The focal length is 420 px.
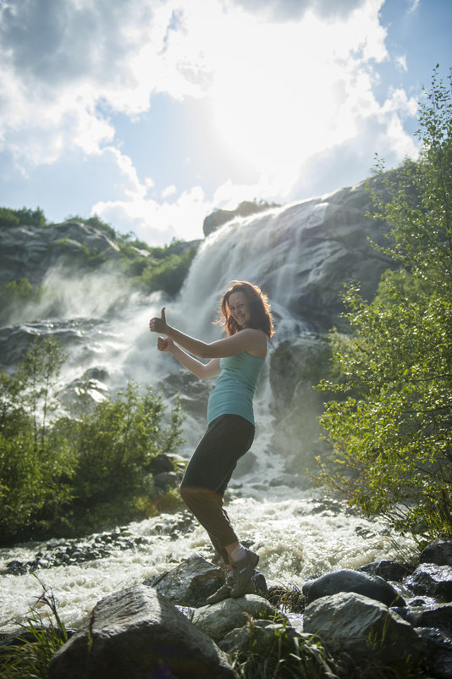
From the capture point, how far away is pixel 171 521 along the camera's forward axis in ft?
41.5

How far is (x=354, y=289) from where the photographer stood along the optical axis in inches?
336

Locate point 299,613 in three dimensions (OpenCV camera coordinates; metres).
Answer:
(0.70, 2.61, 4.05)

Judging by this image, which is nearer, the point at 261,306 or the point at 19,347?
the point at 261,306

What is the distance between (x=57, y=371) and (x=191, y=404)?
1654 cm

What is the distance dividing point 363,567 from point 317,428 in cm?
1672

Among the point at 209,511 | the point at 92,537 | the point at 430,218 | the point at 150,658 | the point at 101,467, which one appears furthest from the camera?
the point at 101,467

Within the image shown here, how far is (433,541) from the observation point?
5.23m

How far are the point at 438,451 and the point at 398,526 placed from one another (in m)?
1.22

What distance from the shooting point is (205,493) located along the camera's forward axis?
3504 millimetres

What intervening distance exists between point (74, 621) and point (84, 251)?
65.0m

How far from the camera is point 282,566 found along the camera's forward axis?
746 cm

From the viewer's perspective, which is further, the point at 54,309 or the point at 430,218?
the point at 54,309

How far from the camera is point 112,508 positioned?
13180 mm

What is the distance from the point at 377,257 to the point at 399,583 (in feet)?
107

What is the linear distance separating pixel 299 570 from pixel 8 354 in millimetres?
34837

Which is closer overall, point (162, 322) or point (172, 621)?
point (172, 621)

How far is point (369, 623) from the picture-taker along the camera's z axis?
8.88ft

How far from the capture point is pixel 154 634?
2.45 metres

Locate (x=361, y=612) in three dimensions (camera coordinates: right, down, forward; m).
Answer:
(0.90, 1.82, 2.83)

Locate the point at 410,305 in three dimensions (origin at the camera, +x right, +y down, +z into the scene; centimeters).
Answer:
(323, -60, 743)

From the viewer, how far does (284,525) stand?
1108 centimetres

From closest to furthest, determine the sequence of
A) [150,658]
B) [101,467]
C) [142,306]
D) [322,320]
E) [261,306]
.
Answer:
[150,658]
[261,306]
[101,467]
[322,320]
[142,306]
